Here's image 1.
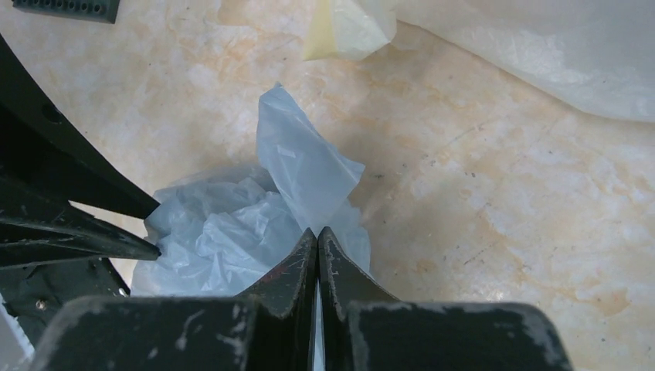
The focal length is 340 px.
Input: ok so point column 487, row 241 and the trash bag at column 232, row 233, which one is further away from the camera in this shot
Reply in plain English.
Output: The more distant is point column 487, row 241.
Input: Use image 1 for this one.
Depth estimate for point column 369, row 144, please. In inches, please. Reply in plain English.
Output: It's 9.8 in away.
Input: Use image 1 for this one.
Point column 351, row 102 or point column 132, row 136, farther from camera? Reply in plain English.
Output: Point column 132, row 136.
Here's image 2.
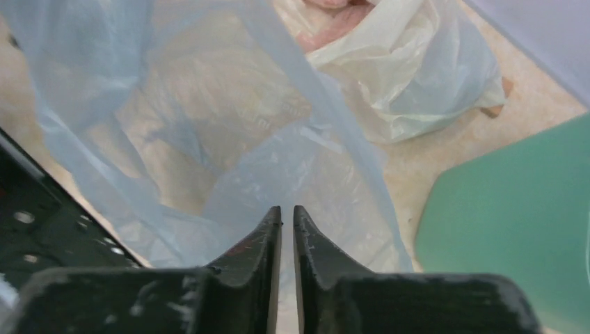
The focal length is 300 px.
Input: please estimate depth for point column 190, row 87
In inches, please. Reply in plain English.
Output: 15.7 in from the camera.
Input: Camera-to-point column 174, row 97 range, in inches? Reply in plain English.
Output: About 15.6 in from the camera.
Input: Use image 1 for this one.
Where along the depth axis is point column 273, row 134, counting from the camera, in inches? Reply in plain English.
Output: Estimated at 6.3 in.
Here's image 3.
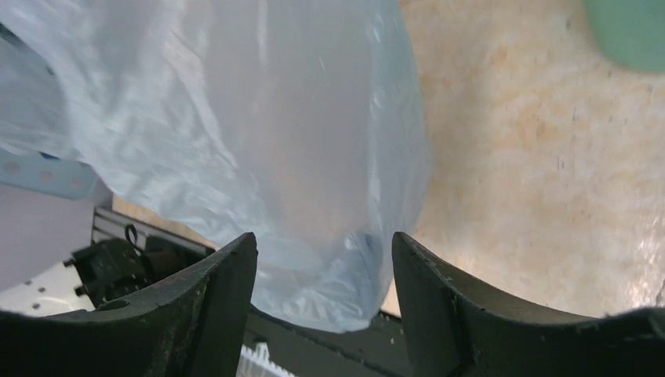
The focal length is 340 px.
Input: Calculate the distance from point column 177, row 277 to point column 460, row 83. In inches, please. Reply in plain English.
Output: Estimated: 13.0 in.
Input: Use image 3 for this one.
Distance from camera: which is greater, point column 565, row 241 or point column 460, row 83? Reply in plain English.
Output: That would be point column 460, row 83.
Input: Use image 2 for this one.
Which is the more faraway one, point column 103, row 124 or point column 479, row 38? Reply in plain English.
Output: Point column 479, row 38 is deeper.
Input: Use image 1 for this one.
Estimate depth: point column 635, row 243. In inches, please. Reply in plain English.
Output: Its depth is about 7.9 in.
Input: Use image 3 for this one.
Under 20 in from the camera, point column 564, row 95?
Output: Yes.
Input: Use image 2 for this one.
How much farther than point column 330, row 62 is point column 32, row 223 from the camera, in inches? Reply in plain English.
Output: Looks like 2.8 in.
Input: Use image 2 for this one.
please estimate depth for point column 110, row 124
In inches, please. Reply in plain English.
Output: The camera is 15.0 in from point column 110, row 124.
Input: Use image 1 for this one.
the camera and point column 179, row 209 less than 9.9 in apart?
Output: Yes.
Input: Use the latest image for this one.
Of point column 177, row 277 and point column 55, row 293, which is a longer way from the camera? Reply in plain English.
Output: point column 55, row 293
